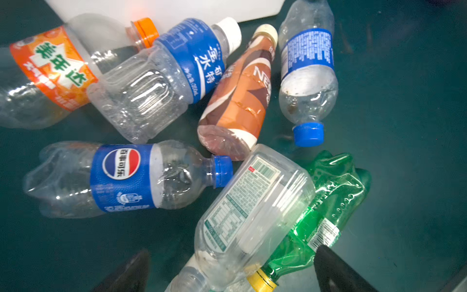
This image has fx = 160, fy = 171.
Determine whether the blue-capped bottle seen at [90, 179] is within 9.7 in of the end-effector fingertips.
Yes
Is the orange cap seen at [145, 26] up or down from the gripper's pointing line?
Up
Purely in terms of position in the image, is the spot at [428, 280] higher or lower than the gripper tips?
Lower
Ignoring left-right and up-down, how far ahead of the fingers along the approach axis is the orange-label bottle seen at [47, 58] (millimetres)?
85 mm
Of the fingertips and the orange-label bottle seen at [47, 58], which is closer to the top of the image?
The orange-label bottle seen at [47, 58]
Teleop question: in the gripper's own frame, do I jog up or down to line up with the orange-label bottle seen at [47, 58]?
Up
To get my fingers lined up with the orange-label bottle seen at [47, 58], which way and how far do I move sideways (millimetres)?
Left: 140 mm
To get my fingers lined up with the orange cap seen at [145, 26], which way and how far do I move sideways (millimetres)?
Left: 81 mm
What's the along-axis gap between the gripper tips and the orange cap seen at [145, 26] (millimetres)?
133 mm
